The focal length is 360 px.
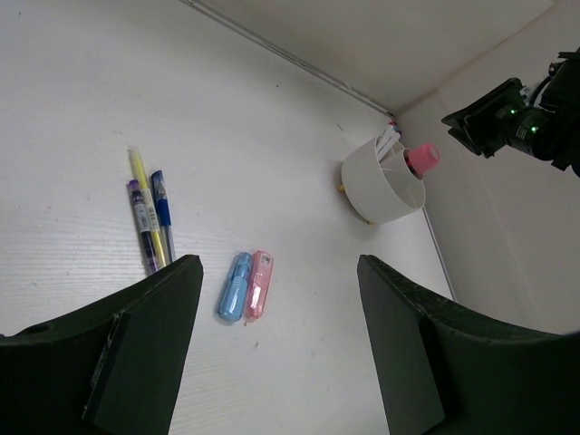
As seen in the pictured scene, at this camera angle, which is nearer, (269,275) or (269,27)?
(269,275)

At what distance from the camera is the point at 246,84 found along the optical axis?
1.861 ft

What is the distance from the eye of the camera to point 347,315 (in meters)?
0.52

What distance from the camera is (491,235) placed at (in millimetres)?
807

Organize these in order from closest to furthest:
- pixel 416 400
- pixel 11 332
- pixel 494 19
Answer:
pixel 416 400, pixel 11 332, pixel 494 19

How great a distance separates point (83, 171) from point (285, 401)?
321 mm

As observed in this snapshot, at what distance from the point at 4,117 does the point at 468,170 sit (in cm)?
87.5

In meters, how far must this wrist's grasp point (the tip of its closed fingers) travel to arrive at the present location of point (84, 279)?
0.24

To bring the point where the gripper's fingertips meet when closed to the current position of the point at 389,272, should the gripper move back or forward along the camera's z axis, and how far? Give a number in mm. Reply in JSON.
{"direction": "back", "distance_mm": 32}

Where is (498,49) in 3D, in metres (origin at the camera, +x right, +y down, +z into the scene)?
(0.479, -0.403, 0.814)

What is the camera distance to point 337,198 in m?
0.62

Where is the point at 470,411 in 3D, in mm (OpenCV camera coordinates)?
(31, 33, 61)

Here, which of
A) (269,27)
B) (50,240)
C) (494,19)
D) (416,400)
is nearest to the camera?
(416,400)

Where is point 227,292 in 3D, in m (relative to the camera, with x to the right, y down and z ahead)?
(-0.072, 0.077, 0.391)

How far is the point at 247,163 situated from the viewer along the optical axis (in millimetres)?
500

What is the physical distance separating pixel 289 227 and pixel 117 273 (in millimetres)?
246

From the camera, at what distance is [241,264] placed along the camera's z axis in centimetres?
41.5

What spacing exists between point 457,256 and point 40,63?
86.5 cm

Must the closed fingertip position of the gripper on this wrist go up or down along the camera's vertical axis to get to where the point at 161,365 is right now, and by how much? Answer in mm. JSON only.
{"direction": "down", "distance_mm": 26}

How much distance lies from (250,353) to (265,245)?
138 mm

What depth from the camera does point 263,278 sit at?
42.7 centimetres

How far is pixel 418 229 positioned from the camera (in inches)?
31.48

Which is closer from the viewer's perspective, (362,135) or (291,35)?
(291,35)

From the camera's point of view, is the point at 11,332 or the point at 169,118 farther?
the point at 169,118

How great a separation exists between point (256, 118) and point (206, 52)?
0.398ft

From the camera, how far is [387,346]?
105 mm

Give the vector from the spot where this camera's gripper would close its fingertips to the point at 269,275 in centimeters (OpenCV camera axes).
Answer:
(-2.2, 4.9, 28.7)
